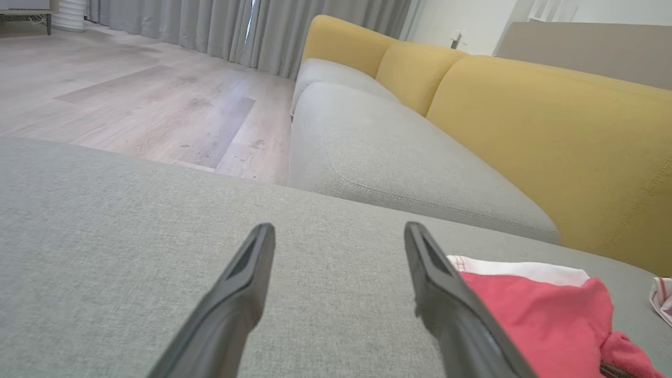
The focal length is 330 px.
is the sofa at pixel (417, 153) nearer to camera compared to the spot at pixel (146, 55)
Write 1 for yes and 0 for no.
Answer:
1
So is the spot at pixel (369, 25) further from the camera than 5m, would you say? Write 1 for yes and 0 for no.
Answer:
0
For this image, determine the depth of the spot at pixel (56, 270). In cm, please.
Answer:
19cm
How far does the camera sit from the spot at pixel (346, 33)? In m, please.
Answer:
2.62m
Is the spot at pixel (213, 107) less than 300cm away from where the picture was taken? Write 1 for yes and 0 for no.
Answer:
1
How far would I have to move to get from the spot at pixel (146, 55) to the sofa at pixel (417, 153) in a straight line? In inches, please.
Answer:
102in
